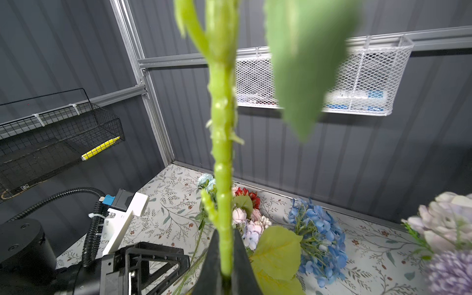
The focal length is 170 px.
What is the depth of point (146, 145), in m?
0.803
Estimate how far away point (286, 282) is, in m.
0.351
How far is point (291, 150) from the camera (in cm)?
56.5
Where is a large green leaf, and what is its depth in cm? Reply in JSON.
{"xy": [276, 256], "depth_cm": 37.3}
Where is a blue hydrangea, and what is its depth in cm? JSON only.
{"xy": [323, 260], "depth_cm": 38.8}
